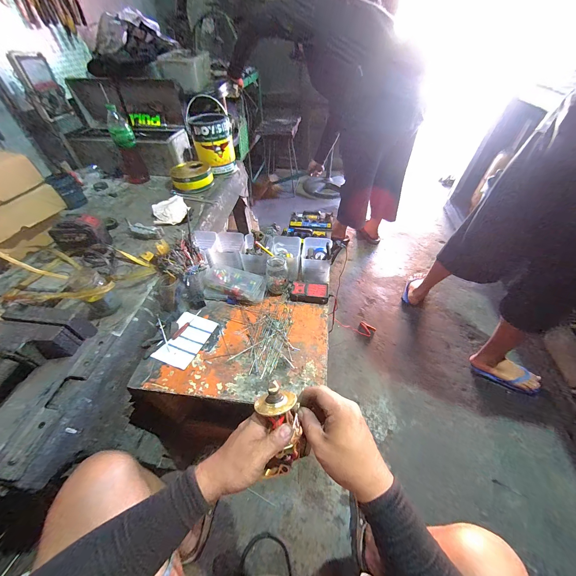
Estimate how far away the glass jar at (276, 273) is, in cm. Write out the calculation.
Edges: (276, 256), (276, 296)
Physical size ≈ 11.3 cm
Size in pixels = 296 - 256 = 40 px
Focal length ≈ 250 px
Depth = focal length * physical size / size in pixels = 250 * 11.3 / 40 = 70.6 cm
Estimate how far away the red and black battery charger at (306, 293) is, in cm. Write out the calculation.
Edges: (289, 291), (328, 295)
Physical size ≈ 11.4 cm
Size in pixels = sqrt((328 - 289)^2 + (295 - 291)^2) = 39 px
Depth = focal length * physical size / size in pixels = 250 * 11.4 / 39 = 73.1 cm
